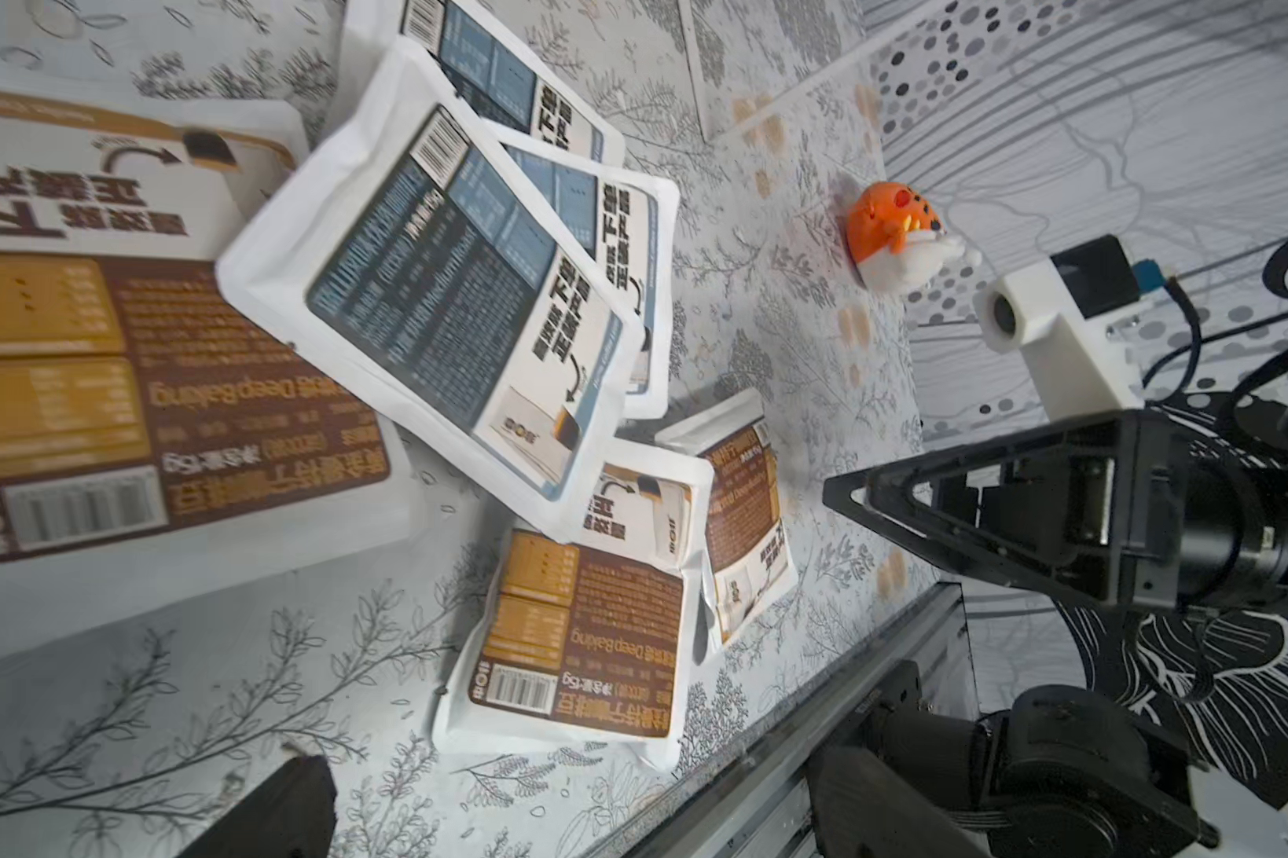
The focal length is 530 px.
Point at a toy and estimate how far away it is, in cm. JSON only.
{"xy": [902, 247], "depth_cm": 42.8}
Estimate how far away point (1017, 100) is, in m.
0.544
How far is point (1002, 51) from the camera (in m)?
0.549
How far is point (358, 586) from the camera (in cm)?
16.1
